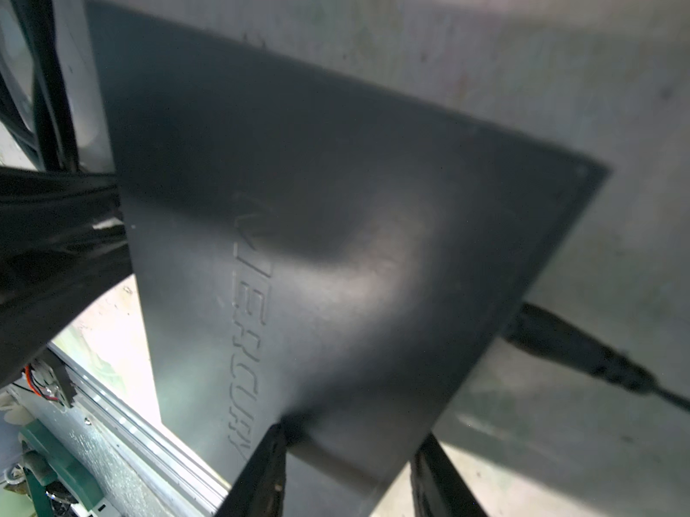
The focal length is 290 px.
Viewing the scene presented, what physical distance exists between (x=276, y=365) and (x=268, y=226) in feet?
0.128

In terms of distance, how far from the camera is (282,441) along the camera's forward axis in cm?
8.4

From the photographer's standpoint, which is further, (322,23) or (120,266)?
(120,266)

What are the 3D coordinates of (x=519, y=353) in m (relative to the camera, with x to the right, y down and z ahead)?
(0.042, 0.022, 0.070)

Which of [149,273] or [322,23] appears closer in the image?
[322,23]

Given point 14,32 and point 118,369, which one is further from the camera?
point 118,369

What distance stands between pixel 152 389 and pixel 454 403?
0.209m

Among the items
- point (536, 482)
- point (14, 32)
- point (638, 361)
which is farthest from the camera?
point (14, 32)

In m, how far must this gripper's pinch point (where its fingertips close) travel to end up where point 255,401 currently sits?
0.029

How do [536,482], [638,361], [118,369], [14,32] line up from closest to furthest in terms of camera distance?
[638,361]
[536,482]
[14,32]
[118,369]

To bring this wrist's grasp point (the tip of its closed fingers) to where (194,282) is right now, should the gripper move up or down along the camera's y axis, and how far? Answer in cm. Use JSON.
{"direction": "up", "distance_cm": 4.7}

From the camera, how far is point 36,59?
10.3cm

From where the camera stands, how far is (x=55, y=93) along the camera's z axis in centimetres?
11.0

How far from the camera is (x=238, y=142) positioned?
64 mm

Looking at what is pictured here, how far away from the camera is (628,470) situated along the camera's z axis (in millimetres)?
68

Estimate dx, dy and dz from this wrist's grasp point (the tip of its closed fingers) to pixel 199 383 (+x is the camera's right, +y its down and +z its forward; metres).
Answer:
(-0.051, -0.011, 0.012)

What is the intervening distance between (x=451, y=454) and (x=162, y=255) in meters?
0.107

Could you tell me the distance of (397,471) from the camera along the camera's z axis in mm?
78

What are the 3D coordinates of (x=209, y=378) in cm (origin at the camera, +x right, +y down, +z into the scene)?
(-4.8, 4.0, 10.0)

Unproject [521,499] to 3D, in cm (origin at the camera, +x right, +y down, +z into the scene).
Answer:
(5.3, 6.8, 8.6)

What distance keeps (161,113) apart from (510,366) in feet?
0.338

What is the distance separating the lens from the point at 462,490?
0.210ft

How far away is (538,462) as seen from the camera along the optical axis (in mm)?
79

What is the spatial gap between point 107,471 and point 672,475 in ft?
1.874

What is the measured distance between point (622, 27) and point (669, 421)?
0.236 ft

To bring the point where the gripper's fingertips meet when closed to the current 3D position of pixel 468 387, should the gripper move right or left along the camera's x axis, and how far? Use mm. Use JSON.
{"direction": "right", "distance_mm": 36}

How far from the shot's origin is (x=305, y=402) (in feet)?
0.270
